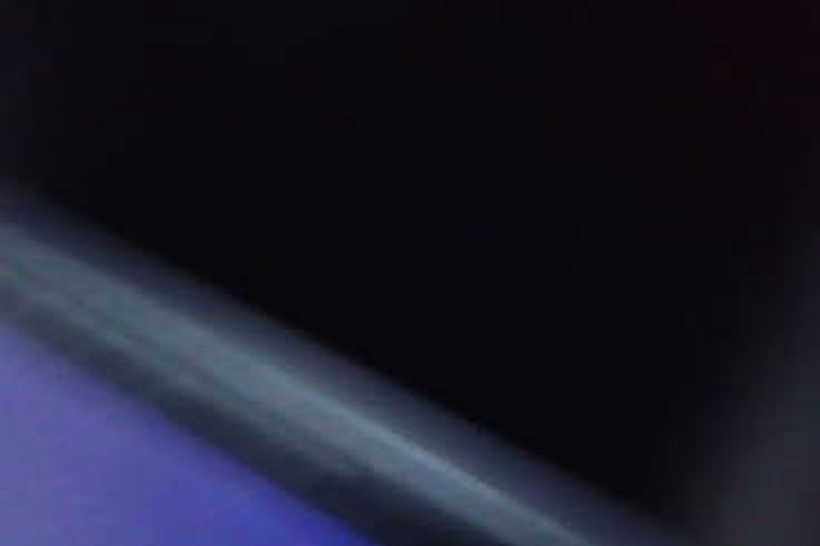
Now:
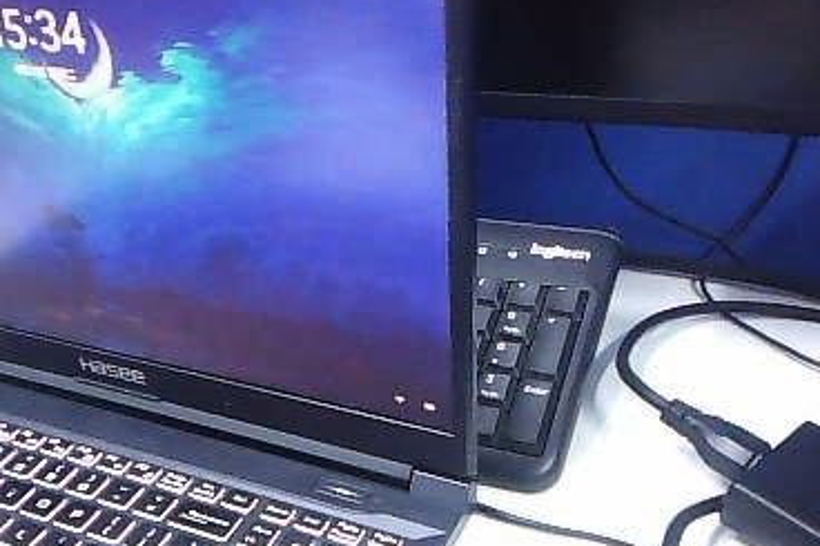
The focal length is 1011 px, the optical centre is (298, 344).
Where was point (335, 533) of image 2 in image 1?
out of view
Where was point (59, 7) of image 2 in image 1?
out of view
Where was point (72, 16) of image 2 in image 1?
out of view
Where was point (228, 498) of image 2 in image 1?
out of view
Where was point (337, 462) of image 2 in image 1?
out of view
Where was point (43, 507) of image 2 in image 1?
out of view
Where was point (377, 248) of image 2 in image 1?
out of view
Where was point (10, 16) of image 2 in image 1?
out of view
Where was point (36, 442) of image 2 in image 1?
out of view
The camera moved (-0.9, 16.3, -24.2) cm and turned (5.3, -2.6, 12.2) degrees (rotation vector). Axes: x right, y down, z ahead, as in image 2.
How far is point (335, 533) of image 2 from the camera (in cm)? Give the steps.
In image 1: out of view, so can't triangulate
Depth by eye ≈ 40.3 cm
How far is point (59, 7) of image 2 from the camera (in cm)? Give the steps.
In image 1: out of view, so can't triangulate
Depth by eye ≈ 38.8 cm
